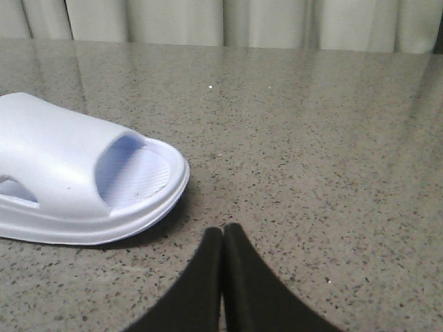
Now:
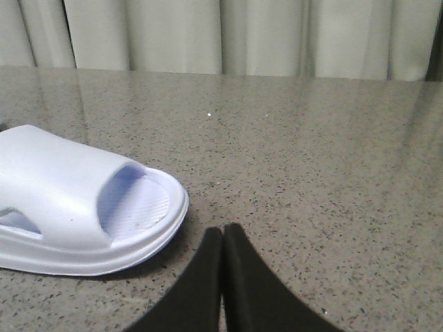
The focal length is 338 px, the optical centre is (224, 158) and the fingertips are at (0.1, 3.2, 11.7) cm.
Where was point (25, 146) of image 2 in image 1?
[20, 114]
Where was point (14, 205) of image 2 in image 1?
[10, 173]
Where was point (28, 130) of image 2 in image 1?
[22, 98]
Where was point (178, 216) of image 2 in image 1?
[178, 186]
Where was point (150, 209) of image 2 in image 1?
[150, 179]
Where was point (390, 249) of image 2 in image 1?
[396, 220]
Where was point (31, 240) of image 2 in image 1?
[28, 209]
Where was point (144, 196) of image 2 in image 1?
[144, 166]
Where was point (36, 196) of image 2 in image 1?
[31, 164]
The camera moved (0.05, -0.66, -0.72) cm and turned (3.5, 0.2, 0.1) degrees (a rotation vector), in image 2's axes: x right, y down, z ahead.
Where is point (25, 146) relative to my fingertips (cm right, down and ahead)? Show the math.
Match in image 1: (20, 114)
Lens distortion: small
With the camera's turn undone = (20, 114) rotated by (-3.5, -0.2, -0.1) degrees = (20, 135)
Parallax in y = 135 - 146 = -11 px
Pixels from centre = 135 - 158 = -23 px
Depth = (focal length · move down - pixels from centre · move ahead) / parallax = (338 · (-0.66) - (-23) · (-0.72)) / (-11) = (-223.08 - 16.56) / (-11) = -239.64 / (-11) = 21.8 cm
Right of the camera ≈ -12.6 cm
Down from the camera ≈ -0.8 cm
From the fingertips = (right, down, depth) - fingertips = (-12.6, -0.8, 21.8) - (0.1, 3.2, 11.7) = (-12.7, -4.0, 10.1) cm
If I closed now, would that point be between the fingertips? no
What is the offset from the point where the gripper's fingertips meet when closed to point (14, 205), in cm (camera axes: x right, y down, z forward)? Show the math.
Match in image 1: (10, 173)
Lens distortion: small
With the camera's turn undone = (10, 173) rotated by (-3.5, -0.2, -0.1) degrees = (7, 194)
Parallax in y = 194 - 205 = -11 px
Pixels from centre = 194 - 158 = 36 px
Depth = (focal length · move down - pixels from centre · move ahead) / parallax = (338 · (-0.66) - 36 · (-0.72)) / (-11) = (-223.08 - (-25.92)) / (-11) = -197.16 / (-11) = 17.9 cm
Right of the camera = (x - centre x) · depth / focal length = (14 - 224) · 17.9 / 338 = -11.1 cm
Down from the camera = (y - centre y) · depth / focal length = (205 - 158) · 17.9 / 338 = 2.5 cm
From the fingertips = (right, down, depth) - fingertips = (-11.1, 2.5, 17.9) - (0.1, 3.2, 11.7) = (-11.2, -0.7, 6.2) cm
If I closed now, would that point be between the fingertips? no
